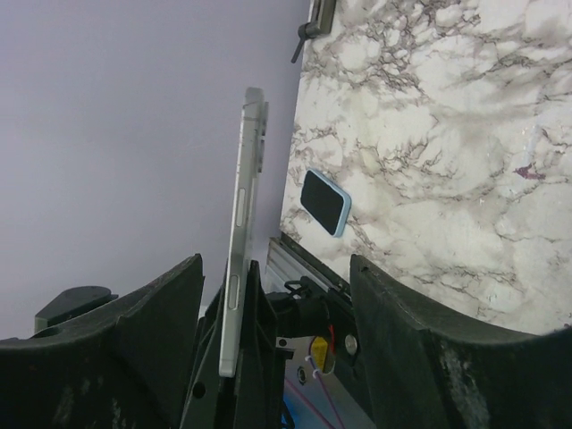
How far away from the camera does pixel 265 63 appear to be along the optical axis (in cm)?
73.8

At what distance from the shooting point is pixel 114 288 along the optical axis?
0.736 metres

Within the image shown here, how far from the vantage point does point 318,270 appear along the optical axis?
2.107 ft

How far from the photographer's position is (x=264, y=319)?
0.856ft

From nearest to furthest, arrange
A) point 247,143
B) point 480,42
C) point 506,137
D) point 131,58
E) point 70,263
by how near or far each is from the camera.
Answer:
1. point 247,143
2. point 506,137
3. point 480,42
4. point 131,58
5. point 70,263

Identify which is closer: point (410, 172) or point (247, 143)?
point (247, 143)

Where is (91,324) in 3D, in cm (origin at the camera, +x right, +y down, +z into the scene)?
(-4.4, 2.4, 7.8)

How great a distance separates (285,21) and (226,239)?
1.605 ft

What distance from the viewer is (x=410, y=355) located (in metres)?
0.072

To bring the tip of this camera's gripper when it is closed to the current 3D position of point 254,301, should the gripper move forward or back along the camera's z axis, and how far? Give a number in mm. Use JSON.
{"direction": "forward", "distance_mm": 63}

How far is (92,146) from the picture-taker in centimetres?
65.6

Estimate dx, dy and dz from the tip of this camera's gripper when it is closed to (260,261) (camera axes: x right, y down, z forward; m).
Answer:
(-0.064, 0.090, 0.717)

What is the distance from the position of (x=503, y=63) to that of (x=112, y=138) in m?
0.639

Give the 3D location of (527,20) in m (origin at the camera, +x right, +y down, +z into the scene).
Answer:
(0.214, -0.176, 0.310)

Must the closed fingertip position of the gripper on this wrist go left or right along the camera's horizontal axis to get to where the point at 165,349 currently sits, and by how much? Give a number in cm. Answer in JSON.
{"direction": "left", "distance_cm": 3.1}

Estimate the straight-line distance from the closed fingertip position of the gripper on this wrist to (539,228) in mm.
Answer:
264

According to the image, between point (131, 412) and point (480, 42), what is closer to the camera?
point (131, 412)

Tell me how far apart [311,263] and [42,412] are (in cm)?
61.9

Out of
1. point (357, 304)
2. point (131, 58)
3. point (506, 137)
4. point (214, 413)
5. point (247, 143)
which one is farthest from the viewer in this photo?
point (131, 58)

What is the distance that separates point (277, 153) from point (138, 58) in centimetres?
33.2

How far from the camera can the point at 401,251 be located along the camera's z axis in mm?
445

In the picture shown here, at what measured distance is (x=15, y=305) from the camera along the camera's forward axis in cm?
66.6

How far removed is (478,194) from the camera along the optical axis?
13.70 inches

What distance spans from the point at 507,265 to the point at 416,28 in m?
0.306

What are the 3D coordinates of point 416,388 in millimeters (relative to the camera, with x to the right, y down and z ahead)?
(25, 34, 69)

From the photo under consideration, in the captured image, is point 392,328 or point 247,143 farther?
point 247,143

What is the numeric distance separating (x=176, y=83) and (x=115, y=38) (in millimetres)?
125
